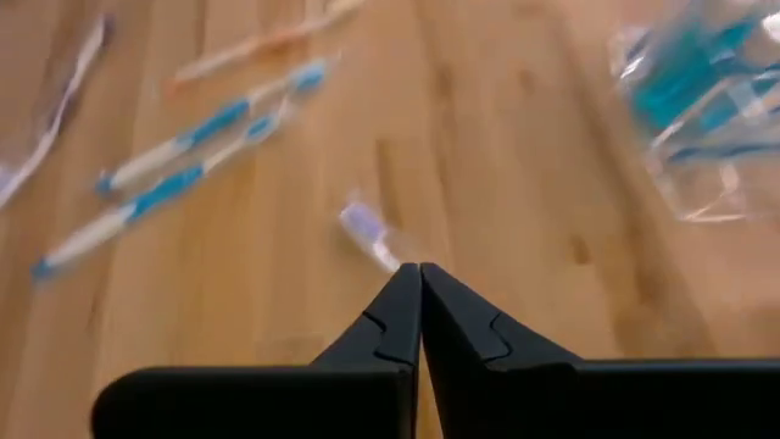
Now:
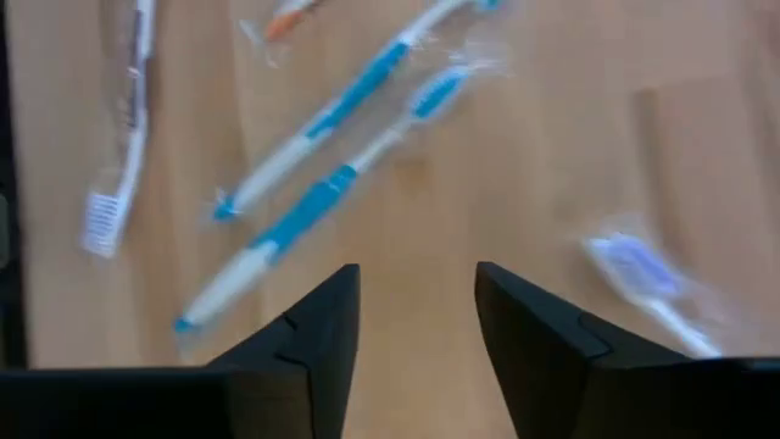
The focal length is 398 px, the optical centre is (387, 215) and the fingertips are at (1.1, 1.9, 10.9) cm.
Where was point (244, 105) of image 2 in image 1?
[136, 126]
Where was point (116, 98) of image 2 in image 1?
[39, 114]
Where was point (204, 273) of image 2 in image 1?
[72, 228]
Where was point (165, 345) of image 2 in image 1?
[19, 284]
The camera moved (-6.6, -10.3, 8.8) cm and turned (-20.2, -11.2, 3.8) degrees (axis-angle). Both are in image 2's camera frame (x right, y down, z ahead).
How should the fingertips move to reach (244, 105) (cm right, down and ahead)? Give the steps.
Match in image 1: (136, 126)
Lens distortion: small
Without the rotation = (136, 126) rotated by (20.2, 11.2, -3.8) degrees = (198, -6)
Shift in y = -6 - 105 = -111 px
Pixels from centre = -6 - 215 = -221 px
Depth = (focal length · move down - pixels from centre · move ahead) / shift = (398 · (-10.3) - (-221) · 8.8) / (-111) = (-4099.4 - (-1944.8)) / (-111) = -2154.6 / (-111) = 19.4 cm
Right of the camera = (x - centre x) · depth / focal length = (244 - 387) · 19.4 / 398 = -7.0 cm
Down from the camera = (y - centre y) · depth / focal length = (105 - 215) · 19.4 / 398 = -5.4 cm
From the fingertips = (right, down, depth) - fingertips = (-7.0, -5.4, 19.4) - (1.1, 1.9, 10.9) = (-8.1, -7.3, 8.5) cm
If I closed now, would that point be between the fingertips? no
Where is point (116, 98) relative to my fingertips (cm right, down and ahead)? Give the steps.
Match in image 1: (39, 114)
Lens distortion: small
Without the rotation = (39, 114) rotated by (20.2, 11.2, -3.8) degrees = (110, -6)
Shift in y = -6 - 98 = -104 px
Pixels from centre = -6 - 215 = -221 px
Depth = (focal length · move down - pixels from centre · move ahead) / shift = (398 · (-10.3) - (-221) · 8.8) / (-104) = (-4099.4 - (-1944.8)) / (-104) = -2154.6 / (-104) = 20.7 cm
Right of the camera ≈ -14.3 cm
Down from the camera ≈ -6.2 cm
From the fingertips = (right, down, depth) - fingertips = (-14.3, -6.2, 20.7) - (1.1, 1.9, 10.9) = (-15.4, -8.1, 9.8) cm
If I closed now, would that point be between the fingertips? no
